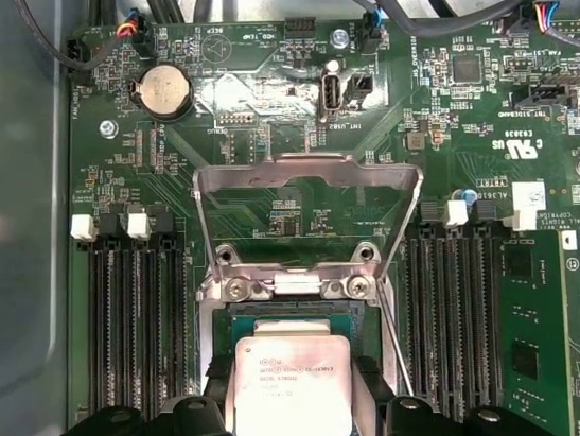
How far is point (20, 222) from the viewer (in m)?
0.14

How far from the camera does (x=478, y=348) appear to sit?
16.5cm

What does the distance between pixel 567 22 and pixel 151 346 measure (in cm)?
21.4

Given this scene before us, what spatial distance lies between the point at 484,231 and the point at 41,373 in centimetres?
17.1

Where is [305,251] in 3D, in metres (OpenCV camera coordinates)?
(0.006, 0.013, 0.167)

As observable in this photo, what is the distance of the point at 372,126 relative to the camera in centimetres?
17.1

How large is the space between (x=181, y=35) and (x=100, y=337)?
4.94 inches

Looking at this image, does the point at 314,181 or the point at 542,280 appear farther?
the point at 314,181

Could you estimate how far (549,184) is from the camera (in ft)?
0.57

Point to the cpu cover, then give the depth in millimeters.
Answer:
(308, 170), 167 millimeters

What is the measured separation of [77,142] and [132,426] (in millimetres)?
114

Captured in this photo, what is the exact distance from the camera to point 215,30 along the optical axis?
17.0 centimetres

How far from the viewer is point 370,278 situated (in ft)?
0.54

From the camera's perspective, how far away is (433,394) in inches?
6.50

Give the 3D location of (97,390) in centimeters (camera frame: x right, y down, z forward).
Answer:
(-7.5, 6.7, 15.9)

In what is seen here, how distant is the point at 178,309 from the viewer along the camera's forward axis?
0.16m

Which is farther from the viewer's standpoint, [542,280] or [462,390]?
[462,390]
